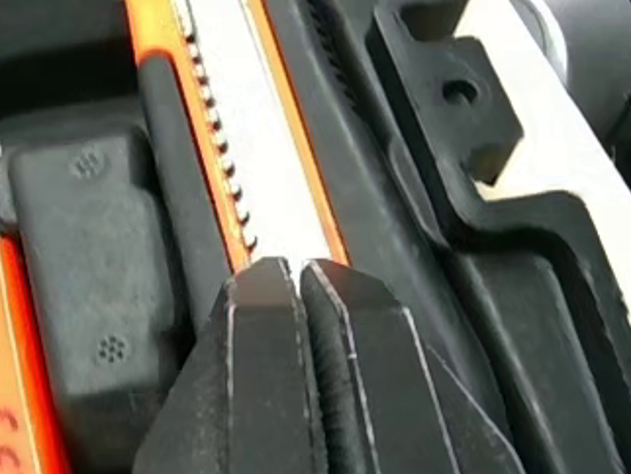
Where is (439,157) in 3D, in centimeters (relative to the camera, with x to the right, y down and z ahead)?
(1.9, -1.2, 12.2)

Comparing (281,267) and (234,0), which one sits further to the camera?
(234,0)

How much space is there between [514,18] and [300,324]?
10.8 cm

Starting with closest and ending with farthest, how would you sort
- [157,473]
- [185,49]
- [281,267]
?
[157,473] → [281,267] → [185,49]

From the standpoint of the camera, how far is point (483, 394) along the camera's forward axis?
0.11m

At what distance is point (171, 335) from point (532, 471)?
53 millimetres

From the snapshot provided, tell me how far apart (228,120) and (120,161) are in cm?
1.8

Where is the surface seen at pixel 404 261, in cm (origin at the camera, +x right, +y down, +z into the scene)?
(1.3, 0.4, 11.3)

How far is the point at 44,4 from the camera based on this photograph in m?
0.14

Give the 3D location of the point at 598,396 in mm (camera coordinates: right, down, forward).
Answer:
(39, 22, 109)

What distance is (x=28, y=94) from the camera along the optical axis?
0.460 ft

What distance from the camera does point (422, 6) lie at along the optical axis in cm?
13.9

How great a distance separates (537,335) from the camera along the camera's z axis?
4.45 inches

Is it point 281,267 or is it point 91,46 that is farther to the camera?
point 91,46

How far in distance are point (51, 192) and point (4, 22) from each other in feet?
0.13

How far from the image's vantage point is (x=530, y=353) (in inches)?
4.39

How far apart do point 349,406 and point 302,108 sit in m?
0.07

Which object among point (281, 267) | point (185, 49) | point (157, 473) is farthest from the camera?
point (185, 49)

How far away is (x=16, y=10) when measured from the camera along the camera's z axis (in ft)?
0.44

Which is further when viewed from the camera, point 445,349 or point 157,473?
point 445,349

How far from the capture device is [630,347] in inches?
4.34

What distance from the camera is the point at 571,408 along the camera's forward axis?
0.352 feet

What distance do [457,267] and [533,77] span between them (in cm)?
5.2
